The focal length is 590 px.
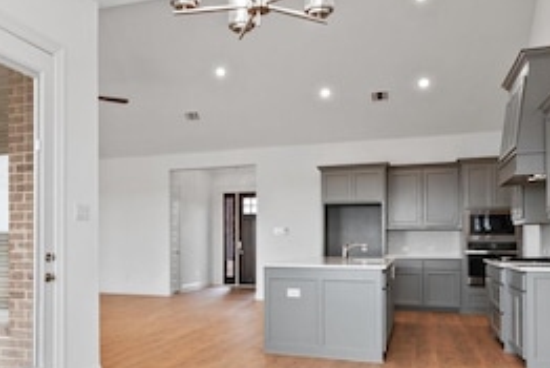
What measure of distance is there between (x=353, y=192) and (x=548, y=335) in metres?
4.99

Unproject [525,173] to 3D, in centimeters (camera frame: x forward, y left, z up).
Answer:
(602, -225, 5)

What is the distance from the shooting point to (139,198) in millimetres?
11329

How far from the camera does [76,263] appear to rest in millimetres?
3980

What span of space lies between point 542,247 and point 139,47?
589 cm

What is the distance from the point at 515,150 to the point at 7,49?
465 centimetres

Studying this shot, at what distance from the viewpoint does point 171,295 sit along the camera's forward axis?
11.0 metres

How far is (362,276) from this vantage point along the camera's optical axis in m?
5.49

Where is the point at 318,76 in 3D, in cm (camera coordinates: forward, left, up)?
(908, -54, 150)

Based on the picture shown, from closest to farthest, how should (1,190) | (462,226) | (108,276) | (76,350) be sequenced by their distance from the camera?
1. (1,190)
2. (76,350)
3. (462,226)
4. (108,276)

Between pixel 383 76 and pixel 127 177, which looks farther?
pixel 127 177

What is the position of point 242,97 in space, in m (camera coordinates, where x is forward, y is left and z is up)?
(9.58, 0.58, 1.31)

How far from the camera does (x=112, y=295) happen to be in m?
11.0

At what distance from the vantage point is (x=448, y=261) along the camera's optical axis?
953 centimetres

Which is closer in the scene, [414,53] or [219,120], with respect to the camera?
[414,53]

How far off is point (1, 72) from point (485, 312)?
7.86m

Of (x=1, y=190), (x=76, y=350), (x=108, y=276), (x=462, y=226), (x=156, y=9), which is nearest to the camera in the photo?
(x=1, y=190)

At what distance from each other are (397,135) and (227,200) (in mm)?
5014

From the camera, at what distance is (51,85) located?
3819 mm

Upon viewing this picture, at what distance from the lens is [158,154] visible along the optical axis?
11309mm

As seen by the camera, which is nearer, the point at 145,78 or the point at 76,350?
the point at 76,350

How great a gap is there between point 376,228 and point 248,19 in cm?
758

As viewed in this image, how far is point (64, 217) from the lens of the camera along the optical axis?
12.6ft
